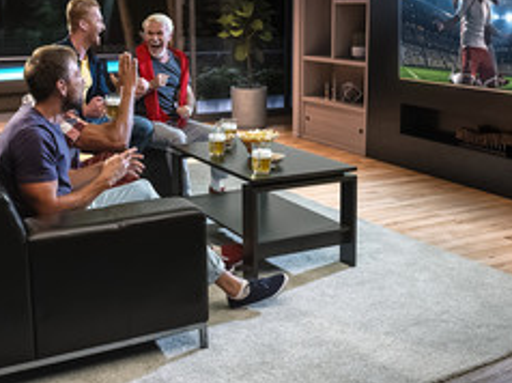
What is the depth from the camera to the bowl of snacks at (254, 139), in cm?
340.0
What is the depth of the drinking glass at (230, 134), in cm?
374.7
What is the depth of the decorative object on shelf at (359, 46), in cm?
623.0
